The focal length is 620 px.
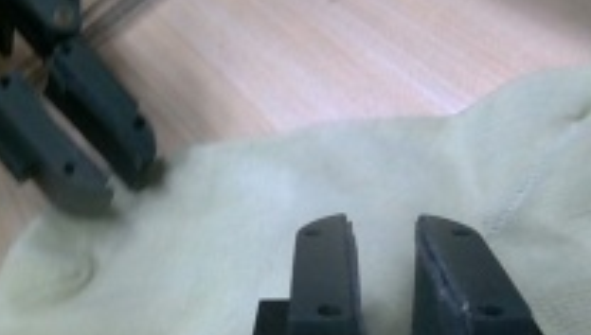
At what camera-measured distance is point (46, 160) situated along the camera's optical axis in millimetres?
156

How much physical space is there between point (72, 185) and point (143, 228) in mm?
22

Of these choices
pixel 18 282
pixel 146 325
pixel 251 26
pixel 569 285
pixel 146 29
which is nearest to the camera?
pixel 569 285

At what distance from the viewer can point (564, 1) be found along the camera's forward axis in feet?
0.52

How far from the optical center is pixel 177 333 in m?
0.14

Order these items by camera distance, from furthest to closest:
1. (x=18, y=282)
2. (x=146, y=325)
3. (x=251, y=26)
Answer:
(x=251, y=26) → (x=18, y=282) → (x=146, y=325)

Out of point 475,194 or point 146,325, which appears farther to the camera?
point 146,325

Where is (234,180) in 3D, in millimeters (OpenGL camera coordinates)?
(-16, -4, -165)

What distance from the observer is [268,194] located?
155mm

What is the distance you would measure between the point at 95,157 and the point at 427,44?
0.10m

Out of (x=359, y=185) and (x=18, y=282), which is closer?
(x=359, y=185)

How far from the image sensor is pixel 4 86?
162 millimetres

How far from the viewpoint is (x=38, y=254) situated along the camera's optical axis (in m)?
0.17

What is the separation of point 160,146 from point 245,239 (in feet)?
0.19

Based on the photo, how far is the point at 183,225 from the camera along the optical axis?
0.16m

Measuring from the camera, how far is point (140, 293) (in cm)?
15.3

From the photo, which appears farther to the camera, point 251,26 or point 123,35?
point 123,35

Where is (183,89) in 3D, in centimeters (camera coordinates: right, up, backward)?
(-3.6, 2.5, -20.4)

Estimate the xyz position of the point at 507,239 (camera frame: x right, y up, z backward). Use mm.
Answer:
(37, -13, -107)

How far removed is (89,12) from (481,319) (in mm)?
220

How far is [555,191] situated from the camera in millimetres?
110

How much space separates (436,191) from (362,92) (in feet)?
0.17

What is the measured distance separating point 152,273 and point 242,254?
28mm
